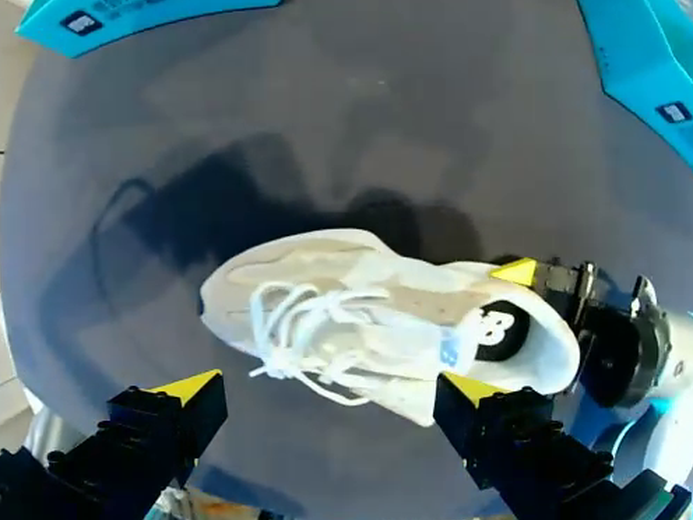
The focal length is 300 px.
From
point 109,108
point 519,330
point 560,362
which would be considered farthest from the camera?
point 109,108

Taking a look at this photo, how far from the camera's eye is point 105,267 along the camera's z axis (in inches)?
10.34

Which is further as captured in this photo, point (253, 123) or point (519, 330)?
point (253, 123)

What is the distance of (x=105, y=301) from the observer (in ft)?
0.879

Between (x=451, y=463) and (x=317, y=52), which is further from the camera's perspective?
(x=451, y=463)

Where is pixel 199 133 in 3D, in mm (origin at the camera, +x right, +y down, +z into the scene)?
(-142, -124, 243)

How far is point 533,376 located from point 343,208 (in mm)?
207

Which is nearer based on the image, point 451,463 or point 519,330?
point 519,330

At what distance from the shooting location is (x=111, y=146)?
24.4 centimetres

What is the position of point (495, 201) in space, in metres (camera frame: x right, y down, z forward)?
(0.139, -0.054, 0.247)

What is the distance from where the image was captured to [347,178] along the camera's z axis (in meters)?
0.248

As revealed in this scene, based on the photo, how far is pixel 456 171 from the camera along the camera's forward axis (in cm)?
24.5

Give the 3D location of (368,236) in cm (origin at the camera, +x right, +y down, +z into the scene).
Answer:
(1.7, -1.8, 23.6)

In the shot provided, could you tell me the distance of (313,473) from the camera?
28.8cm

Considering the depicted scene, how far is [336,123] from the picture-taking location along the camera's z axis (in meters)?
0.242

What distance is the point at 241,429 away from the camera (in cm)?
28.3

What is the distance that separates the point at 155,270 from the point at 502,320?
0.333 meters

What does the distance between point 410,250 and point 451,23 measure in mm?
251

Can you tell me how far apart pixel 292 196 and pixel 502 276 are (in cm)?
18.7

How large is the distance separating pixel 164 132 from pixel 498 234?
1.137ft

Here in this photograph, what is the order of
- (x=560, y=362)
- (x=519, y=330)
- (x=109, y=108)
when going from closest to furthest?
(x=560, y=362) → (x=519, y=330) → (x=109, y=108)

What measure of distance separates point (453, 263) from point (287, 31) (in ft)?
0.913

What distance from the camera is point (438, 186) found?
0.247 metres
